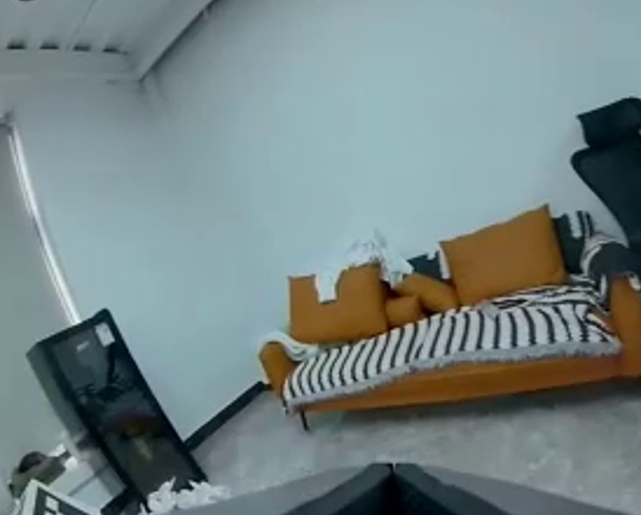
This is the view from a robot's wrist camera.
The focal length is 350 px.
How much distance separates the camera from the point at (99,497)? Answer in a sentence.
From the viewpoint of this photo, the point at (99,497) is 1648 mm away.
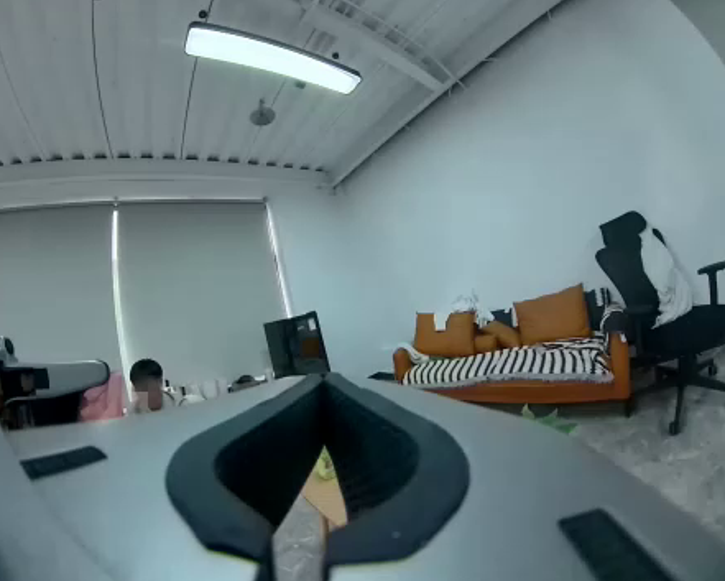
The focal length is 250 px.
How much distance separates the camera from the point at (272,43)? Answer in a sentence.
From the viewpoint of this photo, the point at (272,43) is 913 mm away.
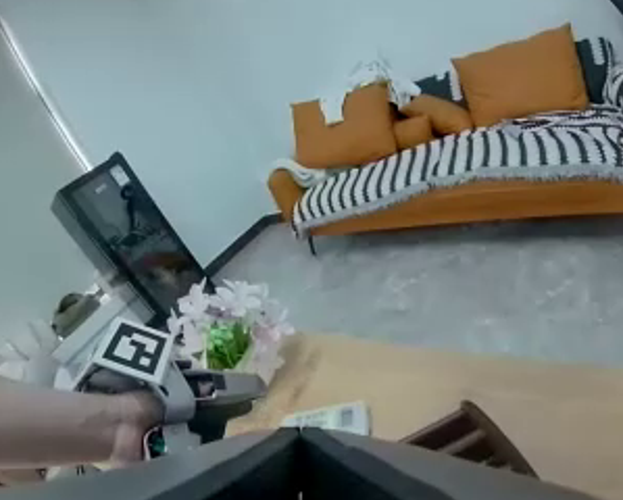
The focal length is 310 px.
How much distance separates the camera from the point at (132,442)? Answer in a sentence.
From the viewpoint of this photo, the point at (132,442) is 219 mm away.
